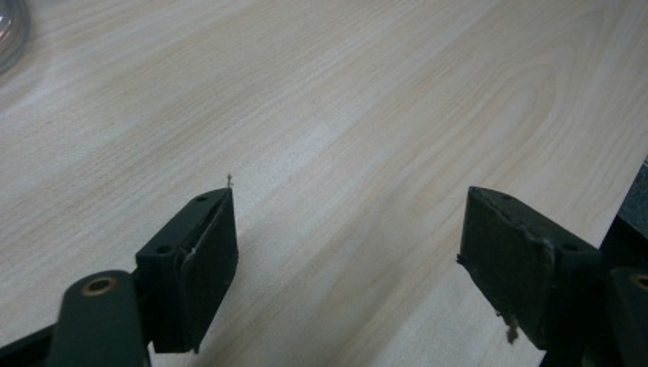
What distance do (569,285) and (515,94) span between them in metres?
0.134

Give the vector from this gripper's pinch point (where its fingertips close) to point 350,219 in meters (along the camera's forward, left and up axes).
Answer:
(0.012, 0.000, -0.006)

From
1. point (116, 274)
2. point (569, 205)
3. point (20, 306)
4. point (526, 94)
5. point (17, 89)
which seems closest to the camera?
point (116, 274)

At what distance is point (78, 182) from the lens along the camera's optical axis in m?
0.114

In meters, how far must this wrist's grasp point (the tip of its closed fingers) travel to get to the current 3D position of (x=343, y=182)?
0.019

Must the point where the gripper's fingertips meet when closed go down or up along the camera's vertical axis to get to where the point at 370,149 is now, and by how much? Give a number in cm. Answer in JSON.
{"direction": "up", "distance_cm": 2.2}

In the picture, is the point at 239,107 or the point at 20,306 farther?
the point at 239,107

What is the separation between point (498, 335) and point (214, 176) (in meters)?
0.117

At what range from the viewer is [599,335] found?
0.060m

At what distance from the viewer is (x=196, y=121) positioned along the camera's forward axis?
13.1 centimetres

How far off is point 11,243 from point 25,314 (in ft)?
0.075

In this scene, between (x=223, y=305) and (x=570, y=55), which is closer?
(x=223, y=305)

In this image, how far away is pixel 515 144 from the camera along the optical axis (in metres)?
0.155

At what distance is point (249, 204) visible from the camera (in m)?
0.121

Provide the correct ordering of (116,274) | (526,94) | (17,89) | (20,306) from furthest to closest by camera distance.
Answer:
(526,94), (17,89), (20,306), (116,274)

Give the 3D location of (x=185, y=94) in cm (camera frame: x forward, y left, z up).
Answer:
(13.6, 5.7, 3.7)

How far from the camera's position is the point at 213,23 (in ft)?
0.503

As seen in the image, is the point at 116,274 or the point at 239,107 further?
the point at 239,107

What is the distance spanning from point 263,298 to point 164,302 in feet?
0.162

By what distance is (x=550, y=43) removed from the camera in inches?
7.50

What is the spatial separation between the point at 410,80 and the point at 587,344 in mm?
126

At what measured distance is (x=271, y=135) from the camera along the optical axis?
5.30 inches

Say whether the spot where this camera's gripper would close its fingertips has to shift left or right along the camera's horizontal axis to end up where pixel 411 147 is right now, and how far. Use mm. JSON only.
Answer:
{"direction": "right", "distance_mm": 28}

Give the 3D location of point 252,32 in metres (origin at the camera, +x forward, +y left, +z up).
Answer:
(0.155, 0.033, 0.071)

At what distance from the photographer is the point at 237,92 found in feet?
0.460

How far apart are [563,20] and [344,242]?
0.661 ft

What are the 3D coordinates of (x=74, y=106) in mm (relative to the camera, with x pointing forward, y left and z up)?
(125, 95, 29)
